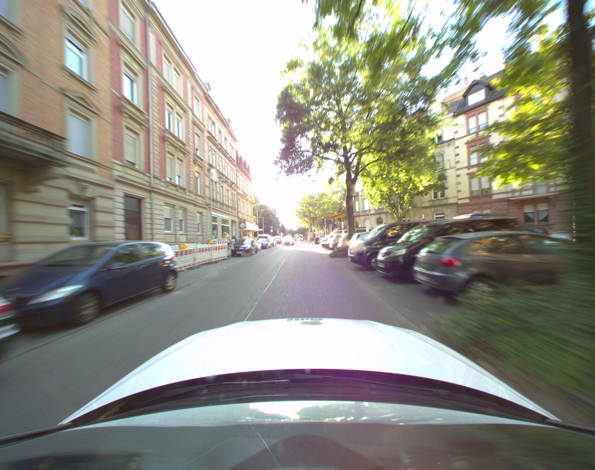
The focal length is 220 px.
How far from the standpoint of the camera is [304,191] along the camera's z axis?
5758cm

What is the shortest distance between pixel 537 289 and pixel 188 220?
66.1ft

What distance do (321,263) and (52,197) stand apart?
11.5 m

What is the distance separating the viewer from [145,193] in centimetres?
1370

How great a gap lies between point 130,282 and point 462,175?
33547 millimetres

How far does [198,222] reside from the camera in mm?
21164

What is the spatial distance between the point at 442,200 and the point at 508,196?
649 cm

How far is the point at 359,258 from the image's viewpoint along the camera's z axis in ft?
30.1

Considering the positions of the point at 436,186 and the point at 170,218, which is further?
the point at 436,186

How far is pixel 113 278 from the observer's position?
495 cm

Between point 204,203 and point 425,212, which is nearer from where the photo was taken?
point 204,203

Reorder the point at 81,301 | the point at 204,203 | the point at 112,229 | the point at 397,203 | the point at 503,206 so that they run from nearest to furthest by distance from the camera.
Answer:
the point at 81,301, the point at 112,229, the point at 204,203, the point at 503,206, the point at 397,203

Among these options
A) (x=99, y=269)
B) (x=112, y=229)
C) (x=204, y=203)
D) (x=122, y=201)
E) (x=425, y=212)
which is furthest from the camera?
(x=425, y=212)

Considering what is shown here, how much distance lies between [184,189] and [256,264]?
1021cm

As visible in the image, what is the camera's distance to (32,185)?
7.66 m

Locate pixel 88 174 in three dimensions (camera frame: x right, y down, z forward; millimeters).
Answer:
(-9551, -2625, 9984)

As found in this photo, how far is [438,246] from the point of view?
18.5ft

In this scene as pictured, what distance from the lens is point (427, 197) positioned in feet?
102

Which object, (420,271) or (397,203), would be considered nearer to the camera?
(420,271)

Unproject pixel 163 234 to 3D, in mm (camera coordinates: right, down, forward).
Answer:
(-9398, 43, 15185)

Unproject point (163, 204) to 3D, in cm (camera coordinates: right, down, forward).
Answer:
(-946, -197, 1525)

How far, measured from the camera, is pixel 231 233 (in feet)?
97.2

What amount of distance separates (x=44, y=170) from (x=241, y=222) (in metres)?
25.9
